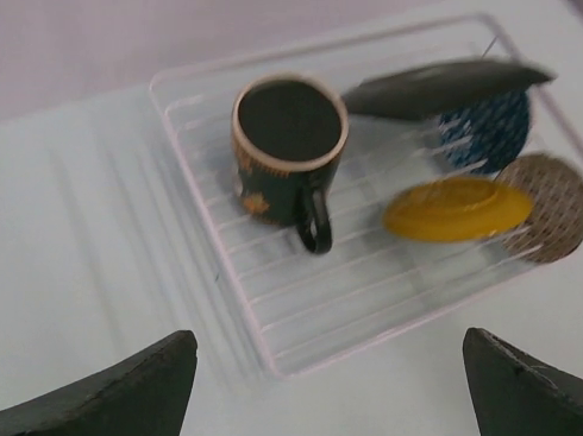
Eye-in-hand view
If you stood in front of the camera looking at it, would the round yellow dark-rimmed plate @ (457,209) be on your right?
no
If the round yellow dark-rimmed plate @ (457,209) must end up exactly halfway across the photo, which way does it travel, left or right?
left
